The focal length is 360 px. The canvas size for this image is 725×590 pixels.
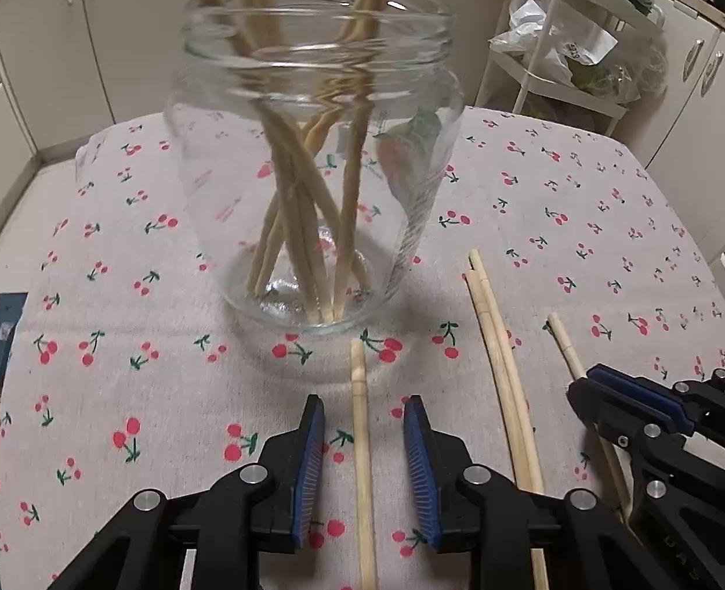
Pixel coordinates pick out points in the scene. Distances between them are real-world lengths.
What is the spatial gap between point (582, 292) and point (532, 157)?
0.404 ft

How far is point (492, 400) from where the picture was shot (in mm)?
136

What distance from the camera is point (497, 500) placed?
0.218ft

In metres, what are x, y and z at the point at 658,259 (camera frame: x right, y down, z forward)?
(0.224, -0.031, 0.201)

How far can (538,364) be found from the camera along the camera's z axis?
14.7cm

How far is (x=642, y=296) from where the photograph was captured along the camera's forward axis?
179 millimetres

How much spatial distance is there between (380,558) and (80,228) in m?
0.224

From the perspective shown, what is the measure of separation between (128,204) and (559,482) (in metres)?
0.261

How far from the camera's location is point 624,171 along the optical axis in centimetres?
25.7

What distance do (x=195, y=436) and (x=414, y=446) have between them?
0.079 meters

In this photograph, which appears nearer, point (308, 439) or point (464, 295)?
point (308, 439)

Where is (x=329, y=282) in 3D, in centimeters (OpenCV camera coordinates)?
(-1.2, -0.5, 12.9)

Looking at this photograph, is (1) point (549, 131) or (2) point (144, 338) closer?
(2) point (144, 338)

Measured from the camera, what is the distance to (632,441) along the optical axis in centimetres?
9.4

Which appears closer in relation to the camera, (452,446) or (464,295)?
(452,446)

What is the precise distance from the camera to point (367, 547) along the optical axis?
0.100 meters

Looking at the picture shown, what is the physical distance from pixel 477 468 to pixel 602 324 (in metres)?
0.136

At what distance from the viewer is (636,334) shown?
0.162m

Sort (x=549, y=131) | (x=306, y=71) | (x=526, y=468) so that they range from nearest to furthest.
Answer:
(x=306, y=71), (x=526, y=468), (x=549, y=131)

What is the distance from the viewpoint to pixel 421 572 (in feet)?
0.316

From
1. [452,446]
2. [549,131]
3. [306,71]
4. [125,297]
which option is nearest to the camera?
[306,71]

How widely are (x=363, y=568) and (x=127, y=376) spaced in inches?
4.62

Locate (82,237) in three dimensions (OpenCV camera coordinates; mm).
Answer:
(-160, -36, 156)
